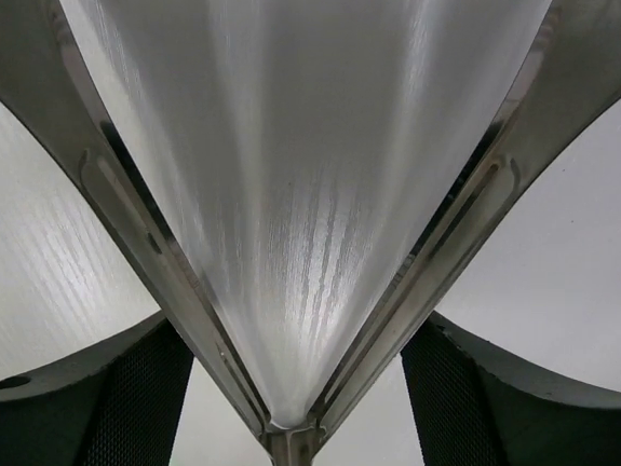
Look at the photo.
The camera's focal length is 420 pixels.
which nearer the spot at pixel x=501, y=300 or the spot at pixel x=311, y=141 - The spot at pixel x=311, y=141.
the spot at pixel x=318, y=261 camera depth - 0.132 meters.
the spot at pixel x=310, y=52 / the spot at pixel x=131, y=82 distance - 0.040 meters.
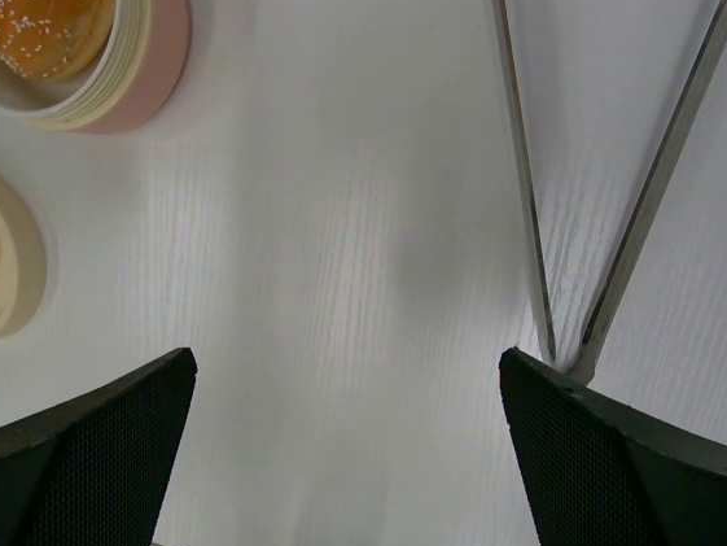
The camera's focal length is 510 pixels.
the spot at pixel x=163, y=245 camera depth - 0.297 meters.
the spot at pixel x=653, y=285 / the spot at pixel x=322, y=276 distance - 0.165 meters.
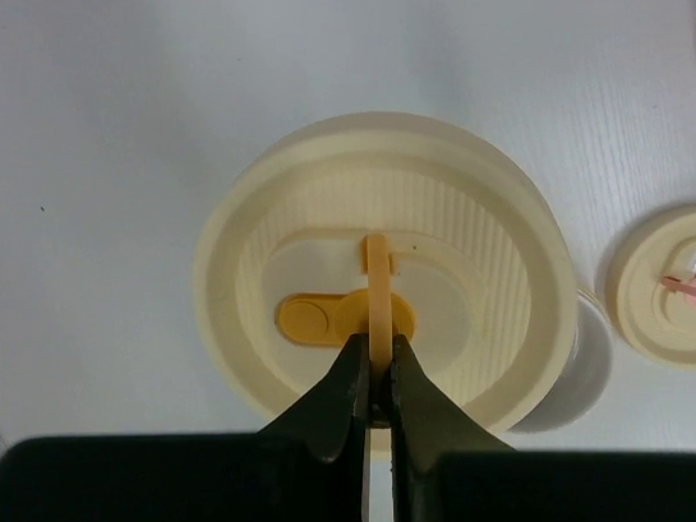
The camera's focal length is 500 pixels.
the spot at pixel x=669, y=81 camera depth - 0.311 meters.
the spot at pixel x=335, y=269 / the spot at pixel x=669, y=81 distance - 0.293 meters.
